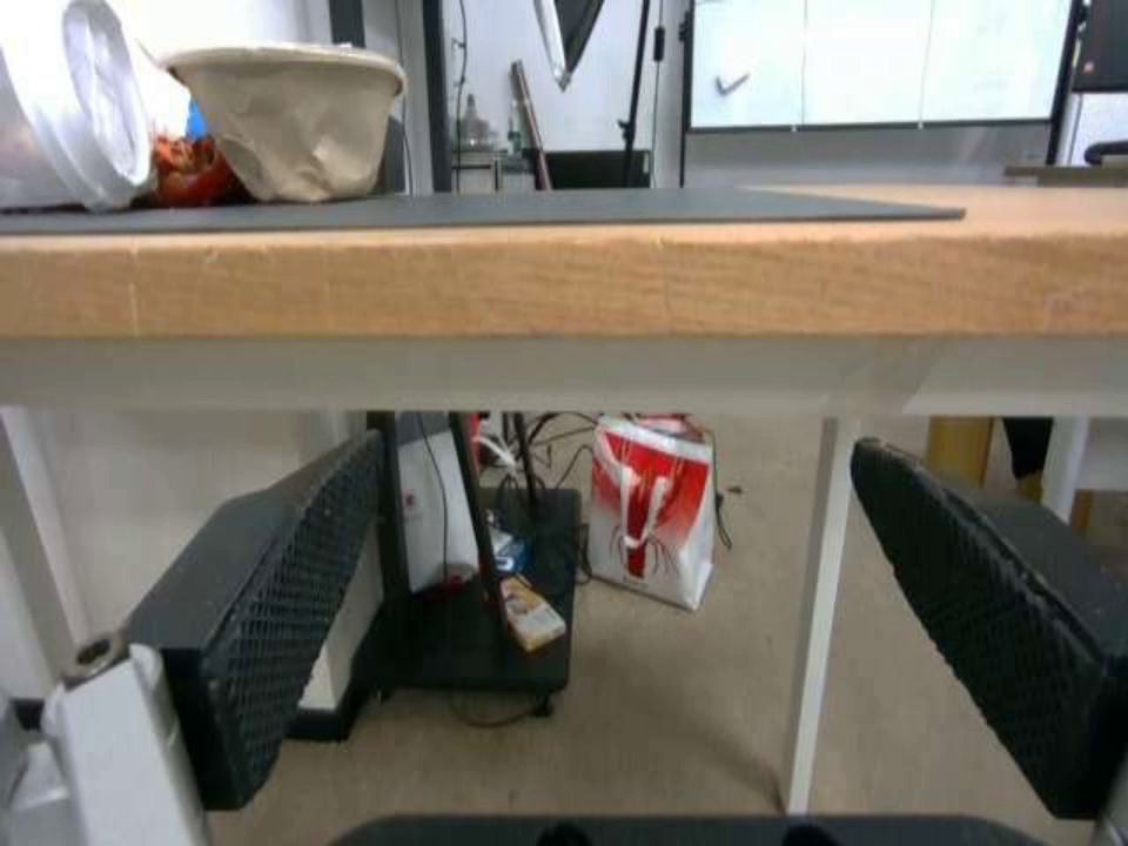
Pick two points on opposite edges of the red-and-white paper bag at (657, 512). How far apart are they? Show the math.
Real size ~ 31.7 cm
Opposite edges: (587, 511), (717, 514)
Size in the image = sqrt((717 - 587)**2 + (514 - 511)**2) = 130 px
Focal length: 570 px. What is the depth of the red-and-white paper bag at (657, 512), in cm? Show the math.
Depth = focal length * real size / size in the image = 570 * 31.7 / 130 = 139.0 cm
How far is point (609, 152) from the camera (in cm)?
269.6
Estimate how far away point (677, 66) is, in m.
2.57
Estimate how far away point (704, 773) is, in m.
0.99
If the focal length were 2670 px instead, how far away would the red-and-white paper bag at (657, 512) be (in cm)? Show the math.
Depth = focal length * real size / size in the image = 2670 * 31.7 / 130 = 651.1 cm
